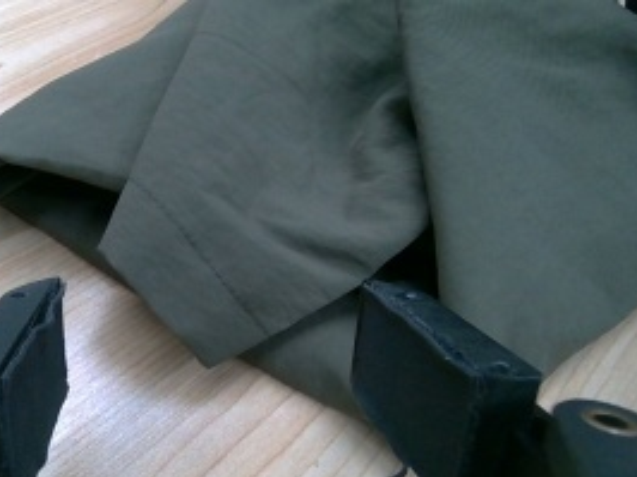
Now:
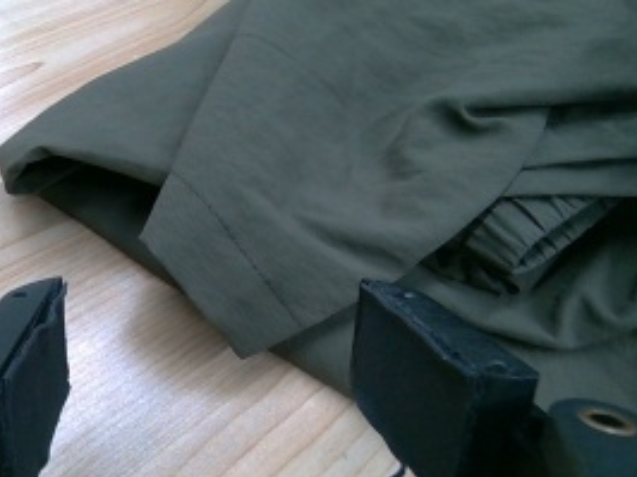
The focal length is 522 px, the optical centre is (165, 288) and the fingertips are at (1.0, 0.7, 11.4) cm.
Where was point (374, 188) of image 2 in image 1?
[338, 190]
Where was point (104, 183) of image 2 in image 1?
[62, 191]
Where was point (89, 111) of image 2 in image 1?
[45, 116]
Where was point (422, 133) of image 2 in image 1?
[385, 131]
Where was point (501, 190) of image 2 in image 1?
[460, 191]
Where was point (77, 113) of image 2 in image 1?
[32, 118]
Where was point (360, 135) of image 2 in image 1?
[323, 134]
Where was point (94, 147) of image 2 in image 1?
[49, 154]
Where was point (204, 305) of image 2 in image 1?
[166, 315]
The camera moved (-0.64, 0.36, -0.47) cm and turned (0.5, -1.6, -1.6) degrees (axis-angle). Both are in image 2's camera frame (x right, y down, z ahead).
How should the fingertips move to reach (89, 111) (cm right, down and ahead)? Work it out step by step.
In image 1: (45, 116)
Lens distortion: small
Without the rotation = (45, 116) rotated by (-0.5, 1.6, 1.6) degrees = (65, 119)
Parallax in x = 65 - 89 = -24 px
Pixels from centre = 65 - 165 = -100 px
Depth = (focal length * move right - pixels from centre * move ahead) / parallax = (522 * (-0.64) - (-100) * (-0.47)) / (-24) = (-334.08 - 47) / (-24) = -381.08 / (-24) = 15.9 cm
Right of the camera = (x - centre x) * depth / focal length = (89 - 165) * 15.9 / 522 = -2.3 cm
Down from the camera = (y - centre y) * depth / focal length = (111 - 288) * 15.9 / 522 = -5.4 cm
Offset = (right, down, depth) - fingertips = (-2.3, -5.4, 15.9) - (1.0, 0.7, 11.4) = (-3.3, -6.1, 4.5) cm
Between the fingers? no
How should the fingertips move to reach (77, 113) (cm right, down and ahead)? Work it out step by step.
In image 1: (32, 118)
Lens distortion: small
Without the rotation = (32, 118) rotated by (-0.5, 1.6, 1.6) degrees = (52, 121)
Parallax in x = 52 - 77 = -25 px
Pixels from centre = 52 - 165 = -113 px
Depth = (focal length * move right - pixels from centre * move ahead) / parallax = (522 * (-0.64) - (-113) * (-0.47)) / (-25) = (-334.08 - 53.11) / (-25) = -387.19 / (-25) = 15.5 cm
Right of the camera = (x - centre x) * depth / focal length = (77 - 165) * 15.5 / 522 = -2.6 cm
Down from the camera = (y - centre y) * depth / focal length = (113 - 288) * 15.5 / 522 = -5.2 cm
Offset = (right, down, depth) - fingertips = (-2.6, -5.2, 15.5) - (1.0, 0.7, 11.4) = (-3.6, -5.9, 4.1) cm
Between the fingers? no
